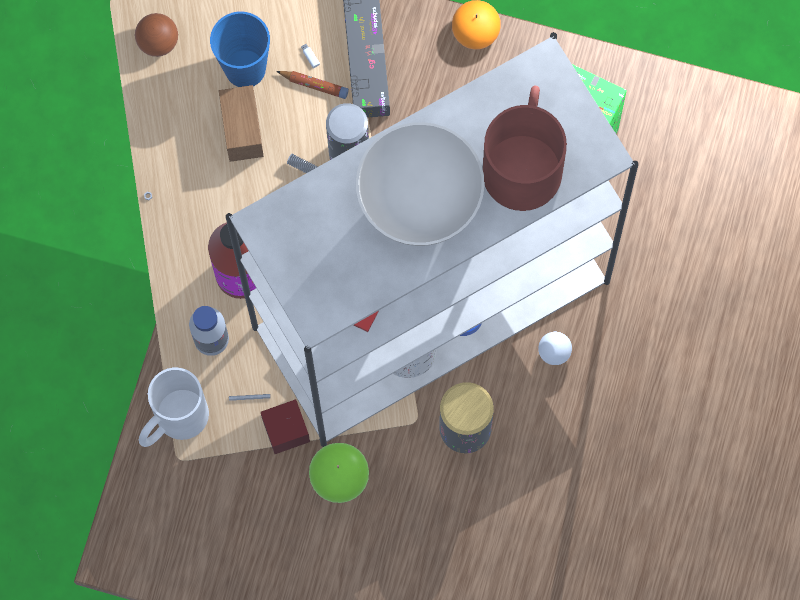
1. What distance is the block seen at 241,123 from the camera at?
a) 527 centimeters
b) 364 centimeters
b
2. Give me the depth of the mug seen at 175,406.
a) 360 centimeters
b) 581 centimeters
a
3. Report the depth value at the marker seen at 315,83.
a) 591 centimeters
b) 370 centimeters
b
